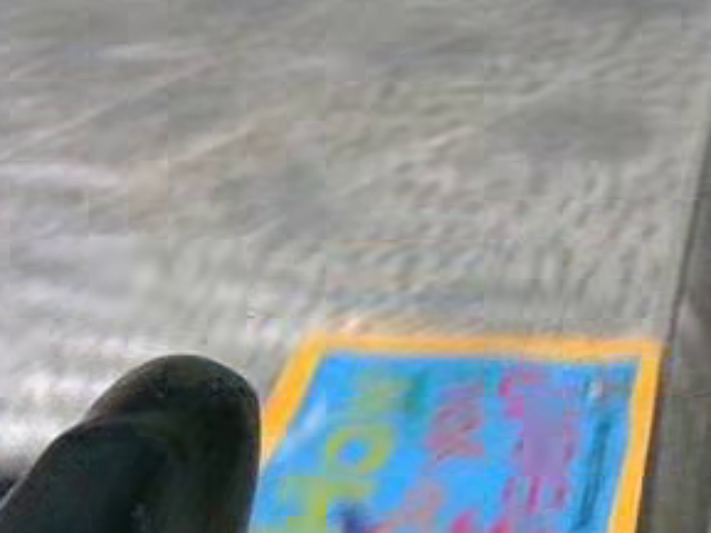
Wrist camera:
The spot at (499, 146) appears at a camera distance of 0.605 metres.
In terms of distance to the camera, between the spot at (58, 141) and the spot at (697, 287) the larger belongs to the spot at (58, 141).
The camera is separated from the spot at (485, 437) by 0.441 metres.
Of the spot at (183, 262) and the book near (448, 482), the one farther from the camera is the spot at (183, 262).
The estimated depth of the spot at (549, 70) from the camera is 0.649 metres.
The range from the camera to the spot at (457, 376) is 0.477 metres.
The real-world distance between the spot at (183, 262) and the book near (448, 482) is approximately 0.240 metres.
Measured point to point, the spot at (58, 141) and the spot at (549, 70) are 0.335 metres apart.
